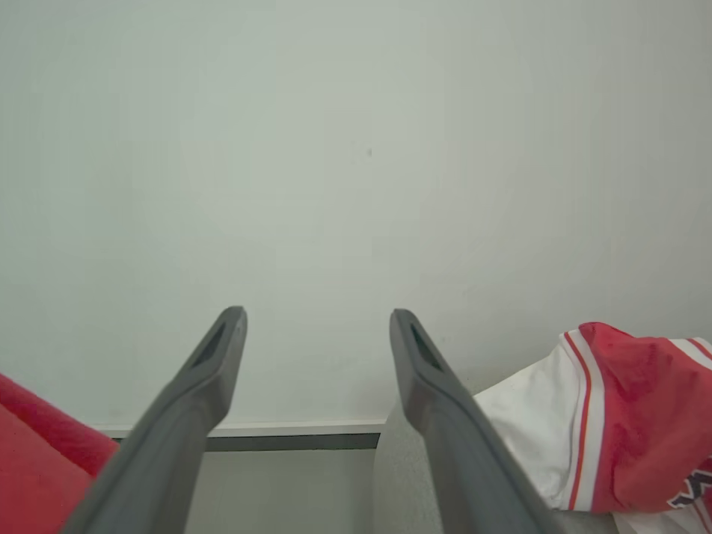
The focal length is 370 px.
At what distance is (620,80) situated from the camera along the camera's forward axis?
0.589 metres

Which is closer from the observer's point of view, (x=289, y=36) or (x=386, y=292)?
(x=289, y=36)

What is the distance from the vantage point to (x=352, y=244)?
63.5 centimetres

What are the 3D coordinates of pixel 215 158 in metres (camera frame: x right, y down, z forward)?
(-0.225, -0.173, 0.579)

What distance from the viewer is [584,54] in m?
0.575

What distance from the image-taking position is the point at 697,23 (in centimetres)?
57.0

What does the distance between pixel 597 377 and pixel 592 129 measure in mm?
480

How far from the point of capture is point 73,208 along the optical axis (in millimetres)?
580

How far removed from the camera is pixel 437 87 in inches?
22.69

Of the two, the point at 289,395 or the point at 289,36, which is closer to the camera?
the point at 289,36

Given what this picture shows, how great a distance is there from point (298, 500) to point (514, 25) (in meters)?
0.855

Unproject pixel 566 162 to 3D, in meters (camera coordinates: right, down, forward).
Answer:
(0.335, -0.166, 0.620)

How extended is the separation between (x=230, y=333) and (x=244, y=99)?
22.00 inches

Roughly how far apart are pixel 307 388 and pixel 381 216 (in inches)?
14.49

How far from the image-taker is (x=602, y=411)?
10.11 inches

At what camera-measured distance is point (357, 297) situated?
26.15 inches

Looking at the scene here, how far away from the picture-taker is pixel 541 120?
599mm

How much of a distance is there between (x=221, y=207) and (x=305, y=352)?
1.009 feet

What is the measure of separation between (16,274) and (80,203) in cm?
19.8

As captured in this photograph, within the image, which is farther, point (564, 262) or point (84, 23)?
point (564, 262)

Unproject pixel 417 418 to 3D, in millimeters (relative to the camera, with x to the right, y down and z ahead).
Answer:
(14, 35, 83)
